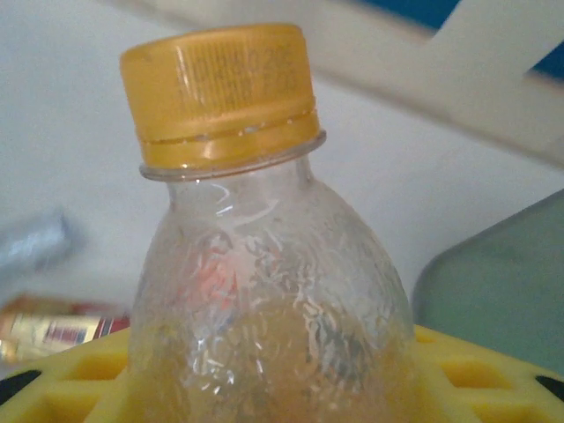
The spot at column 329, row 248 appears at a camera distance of 6.4 centimeters.
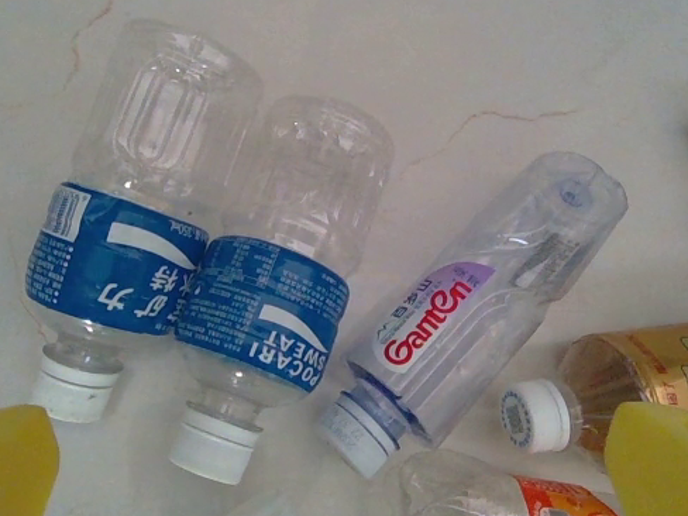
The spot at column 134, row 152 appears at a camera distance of 20.6 centimeters.
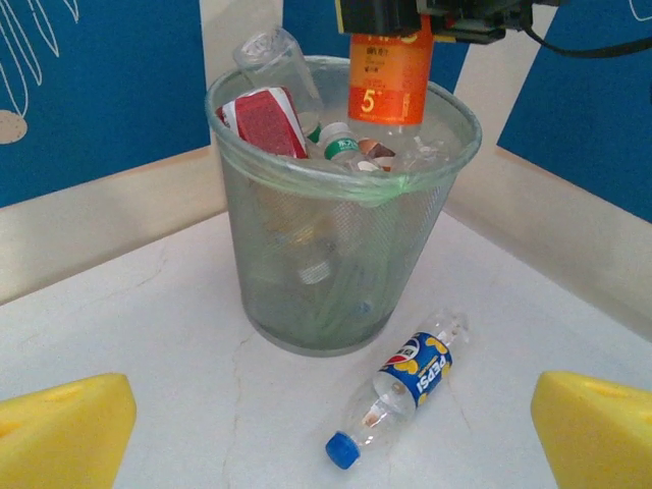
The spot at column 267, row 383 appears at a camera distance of 46.2 centimeters.
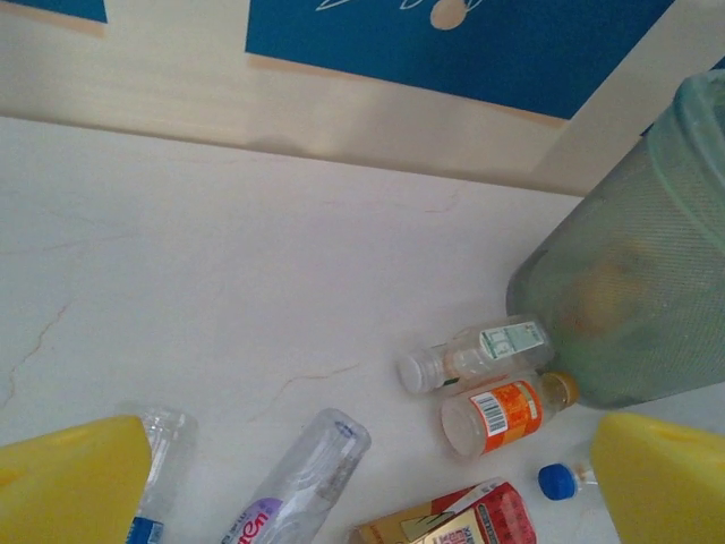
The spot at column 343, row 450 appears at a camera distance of 35.5 centimeters.
